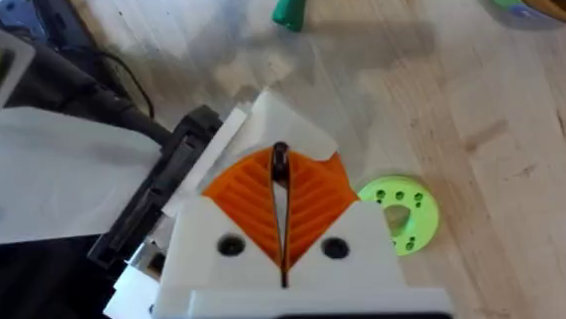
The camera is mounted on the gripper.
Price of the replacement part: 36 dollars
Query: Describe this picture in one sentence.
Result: A white gripper with ribbed orange fingers is held over a light wooden surface, with a bright green disc to its right and a green object near the top.
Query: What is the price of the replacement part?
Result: The replacement part costs 36 dollars.
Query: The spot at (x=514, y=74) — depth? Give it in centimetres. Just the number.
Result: 35.5
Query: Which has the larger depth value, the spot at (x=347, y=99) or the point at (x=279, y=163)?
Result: spot at (x=347, y=99)
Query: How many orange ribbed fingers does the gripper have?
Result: The gripper has two orange ribbed fingers.
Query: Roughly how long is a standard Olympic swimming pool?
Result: About 50 metres.
